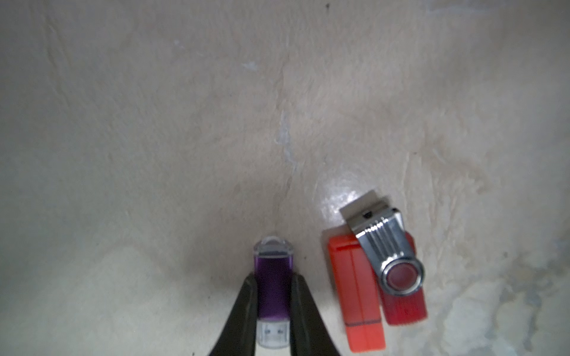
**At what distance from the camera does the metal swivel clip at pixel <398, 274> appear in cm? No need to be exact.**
8

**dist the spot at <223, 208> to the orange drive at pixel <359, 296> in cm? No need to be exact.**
7

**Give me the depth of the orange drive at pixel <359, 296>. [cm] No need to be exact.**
9

